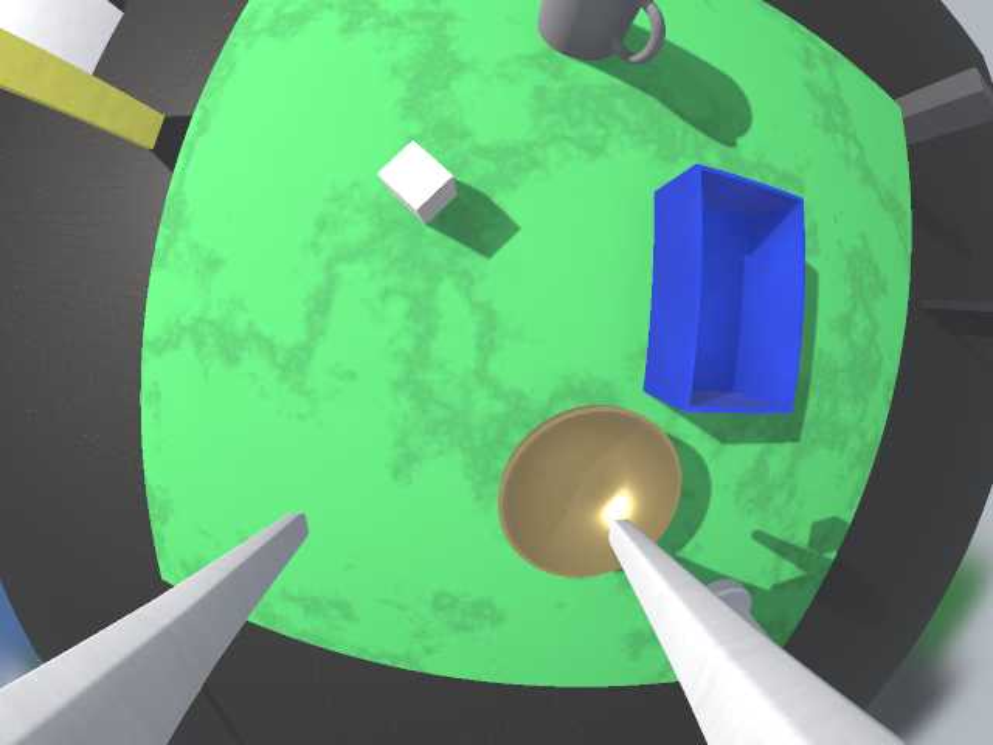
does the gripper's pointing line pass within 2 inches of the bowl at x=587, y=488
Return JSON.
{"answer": false}
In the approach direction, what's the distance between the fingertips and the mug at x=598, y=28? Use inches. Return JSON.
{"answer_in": 4.9}
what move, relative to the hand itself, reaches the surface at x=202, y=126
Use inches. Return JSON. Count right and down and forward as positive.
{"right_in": -9.9, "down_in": -10.2, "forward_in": 6.6}
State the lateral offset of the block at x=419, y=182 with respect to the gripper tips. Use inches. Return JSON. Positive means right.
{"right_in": -1.3}
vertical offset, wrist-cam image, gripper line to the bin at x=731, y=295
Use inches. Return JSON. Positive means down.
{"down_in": -3.7}
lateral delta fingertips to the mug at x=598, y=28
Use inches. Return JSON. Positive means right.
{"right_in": 3.5}
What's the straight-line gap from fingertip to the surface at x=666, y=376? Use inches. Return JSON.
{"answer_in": 7.7}
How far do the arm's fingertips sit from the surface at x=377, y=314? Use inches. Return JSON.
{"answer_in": 8.0}
